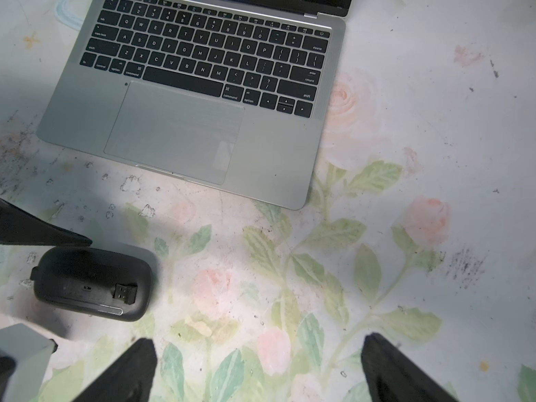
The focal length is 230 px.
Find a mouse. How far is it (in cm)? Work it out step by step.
Position in the image: (90, 280)
Endpoints: (32, 269), (152, 293)
Span in the image = sqrt((152 - 32)^2 + (293 - 269)^2) = 122 px
Actual span ≈ 11.8 cm
Distance = focal length * actual span / span in the image = 230 * 11.8 / 122 = 22.2 cm
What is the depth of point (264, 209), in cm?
24.4
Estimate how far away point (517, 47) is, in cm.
25.6
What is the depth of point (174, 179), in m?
0.26
